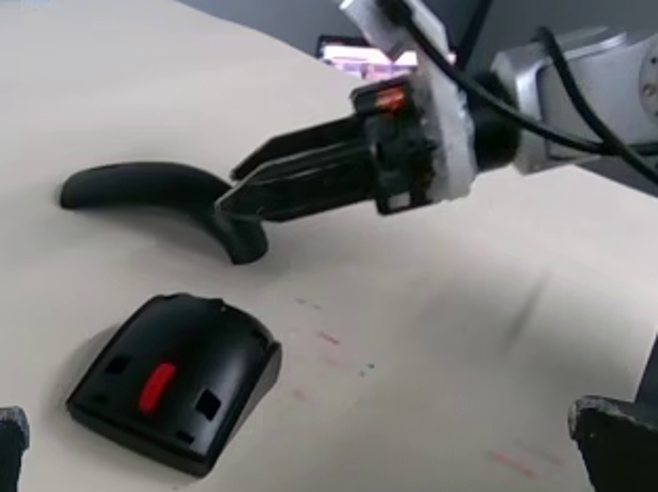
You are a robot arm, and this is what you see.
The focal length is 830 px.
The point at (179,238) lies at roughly 42.8 centimetres from the camera.
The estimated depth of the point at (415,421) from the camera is 34.4 centimetres.
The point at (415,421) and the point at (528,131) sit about 14.2 centimetres from each other.
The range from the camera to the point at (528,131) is 39.1 centimetres.
